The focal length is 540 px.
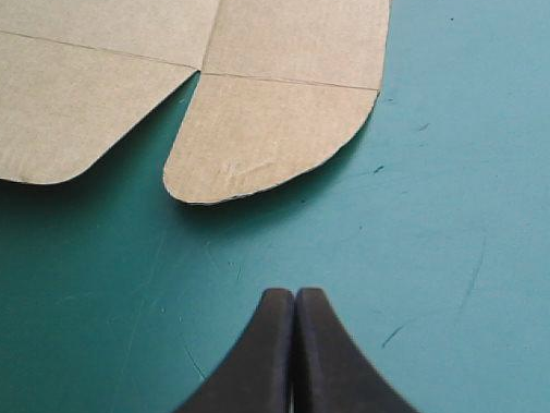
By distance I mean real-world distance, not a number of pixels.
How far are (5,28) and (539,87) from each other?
0.303 meters

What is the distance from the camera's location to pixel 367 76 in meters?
0.284

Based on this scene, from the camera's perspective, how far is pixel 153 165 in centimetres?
27.5

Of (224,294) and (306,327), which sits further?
(224,294)

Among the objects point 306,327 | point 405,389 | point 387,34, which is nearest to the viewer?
point 306,327

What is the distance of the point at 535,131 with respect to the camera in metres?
0.263

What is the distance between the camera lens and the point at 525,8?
29.5 cm

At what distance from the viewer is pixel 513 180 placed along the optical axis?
0.253 meters

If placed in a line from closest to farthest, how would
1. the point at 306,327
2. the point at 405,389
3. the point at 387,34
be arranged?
the point at 306,327 < the point at 405,389 < the point at 387,34

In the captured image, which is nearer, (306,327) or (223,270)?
(306,327)

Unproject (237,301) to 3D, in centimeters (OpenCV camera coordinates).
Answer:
(-1.6, 4.2, 24.1)

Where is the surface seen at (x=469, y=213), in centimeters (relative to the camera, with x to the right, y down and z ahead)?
(9.0, 0.3, 24.8)

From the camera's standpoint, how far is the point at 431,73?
0.928ft

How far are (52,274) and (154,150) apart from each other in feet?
0.249

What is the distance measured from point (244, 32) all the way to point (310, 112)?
7.0cm

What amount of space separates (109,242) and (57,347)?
50 mm

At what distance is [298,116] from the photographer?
275 millimetres

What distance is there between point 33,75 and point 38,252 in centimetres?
10.5

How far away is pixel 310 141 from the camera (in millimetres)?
266

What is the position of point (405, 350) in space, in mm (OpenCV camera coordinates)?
(54, 60, 226)

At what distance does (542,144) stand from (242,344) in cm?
22.1

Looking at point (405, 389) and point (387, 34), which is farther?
point (387, 34)

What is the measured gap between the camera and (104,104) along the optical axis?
0.285 meters
